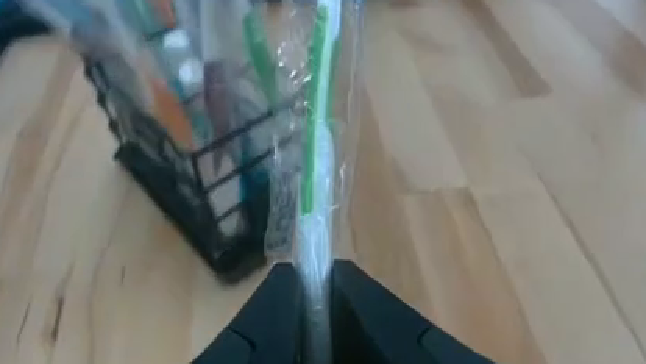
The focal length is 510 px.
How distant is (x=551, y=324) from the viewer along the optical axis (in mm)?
263

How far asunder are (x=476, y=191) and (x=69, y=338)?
257mm

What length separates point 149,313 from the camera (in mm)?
276

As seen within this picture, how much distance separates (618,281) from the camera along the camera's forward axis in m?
0.278

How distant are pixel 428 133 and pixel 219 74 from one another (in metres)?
0.194

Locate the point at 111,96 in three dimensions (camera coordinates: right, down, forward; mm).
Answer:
(-121, -49, 279)

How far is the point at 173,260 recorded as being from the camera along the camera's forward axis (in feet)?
0.991

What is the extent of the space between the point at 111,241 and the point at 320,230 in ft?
0.827

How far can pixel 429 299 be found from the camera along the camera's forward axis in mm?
276

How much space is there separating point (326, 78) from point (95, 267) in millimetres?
240

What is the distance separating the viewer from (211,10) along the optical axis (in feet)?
0.653

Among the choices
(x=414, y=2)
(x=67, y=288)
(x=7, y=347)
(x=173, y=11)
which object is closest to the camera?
(x=173, y=11)

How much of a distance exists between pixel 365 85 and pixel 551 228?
0.593 feet

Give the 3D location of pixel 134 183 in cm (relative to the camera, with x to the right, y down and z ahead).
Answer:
(-13.5, 0.1, 35.1)

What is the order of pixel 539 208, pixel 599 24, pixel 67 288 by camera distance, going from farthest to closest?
1. pixel 599 24
2. pixel 539 208
3. pixel 67 288

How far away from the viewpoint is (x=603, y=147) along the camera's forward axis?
0.349 meters

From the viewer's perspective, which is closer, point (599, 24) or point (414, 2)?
point (599, 24)

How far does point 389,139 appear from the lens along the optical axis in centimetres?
36.7

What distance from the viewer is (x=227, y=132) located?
0.755 ft

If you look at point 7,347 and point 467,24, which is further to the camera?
point 467,24

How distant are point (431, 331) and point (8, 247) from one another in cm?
33.0

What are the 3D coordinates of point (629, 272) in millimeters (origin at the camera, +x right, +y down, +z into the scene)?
(160, 48, 282)

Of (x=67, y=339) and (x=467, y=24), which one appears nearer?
(x=67, y=339)
